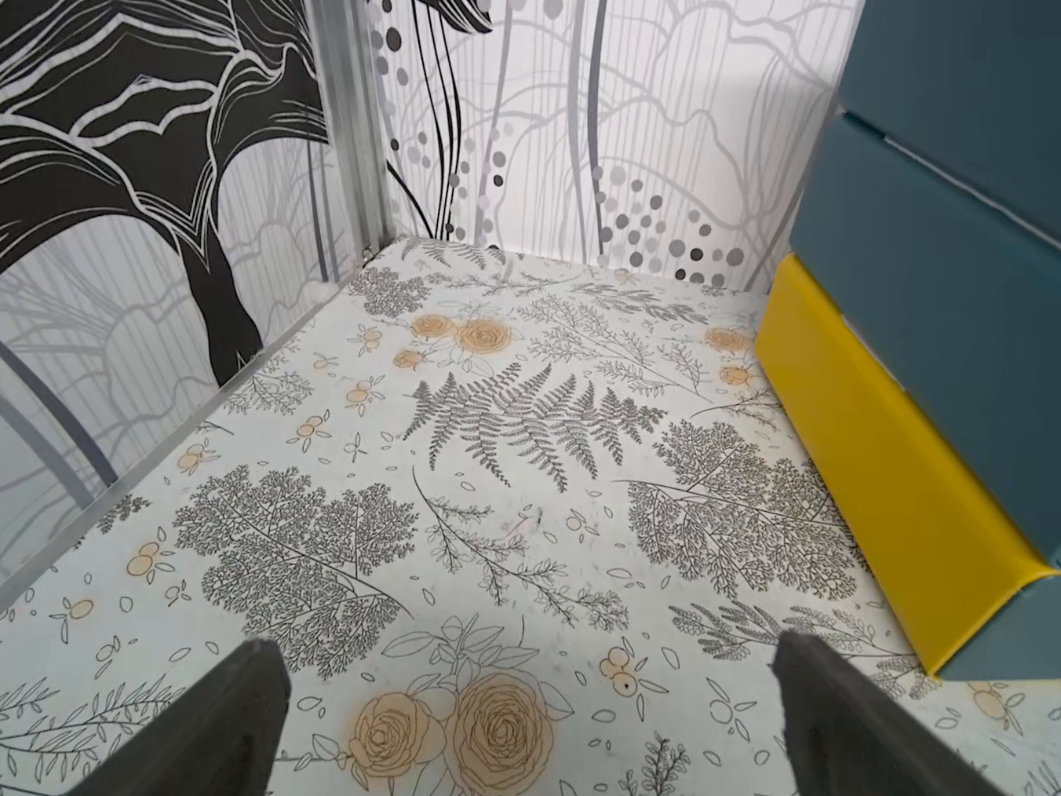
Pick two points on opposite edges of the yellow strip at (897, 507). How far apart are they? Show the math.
Real span: about 19.0 cm
Opposite edges: (758, 337), (990, 619)
Span in the image = sqrt((990 - 758)^2 + (619 - 337)^2) = 365 px
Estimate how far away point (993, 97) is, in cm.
18.4
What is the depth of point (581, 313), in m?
0.395
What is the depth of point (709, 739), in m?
0.193
